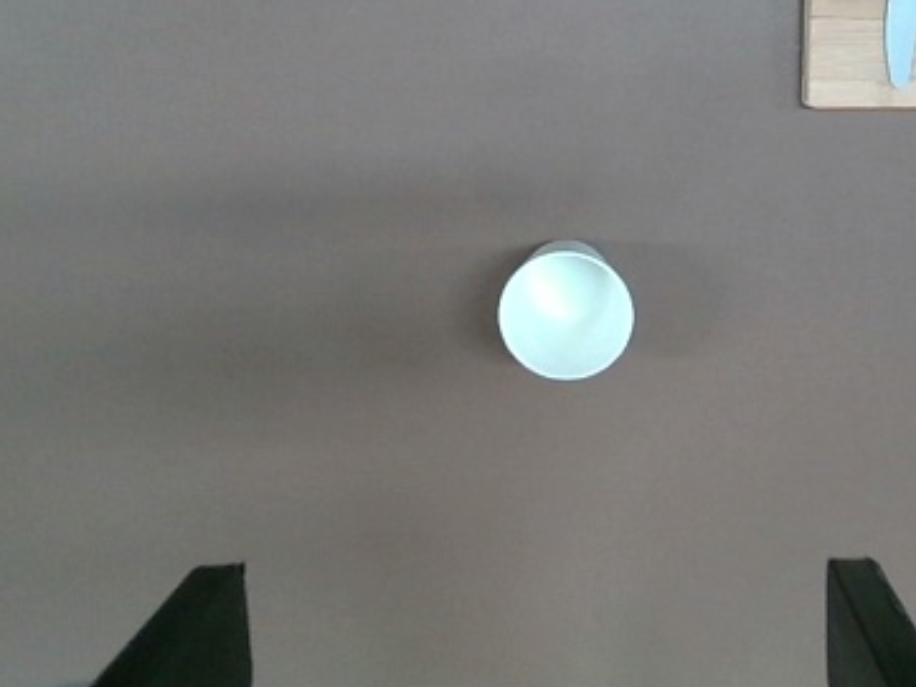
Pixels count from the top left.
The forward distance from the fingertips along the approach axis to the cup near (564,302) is 41 centimeters.
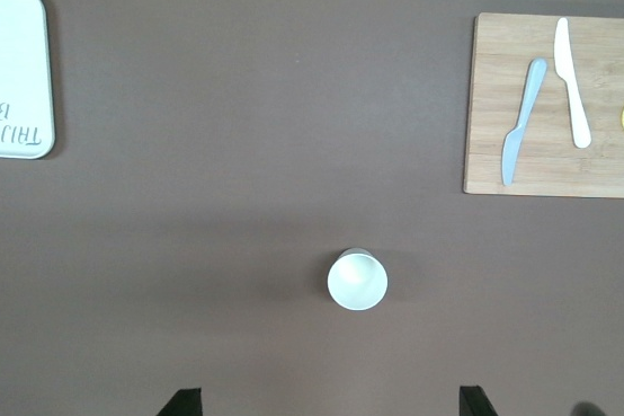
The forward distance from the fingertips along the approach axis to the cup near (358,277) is 41 centimeters.
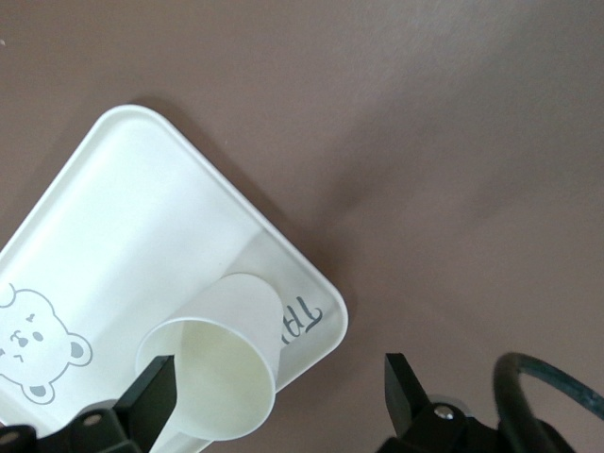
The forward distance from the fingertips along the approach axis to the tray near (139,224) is 11 centimeters.
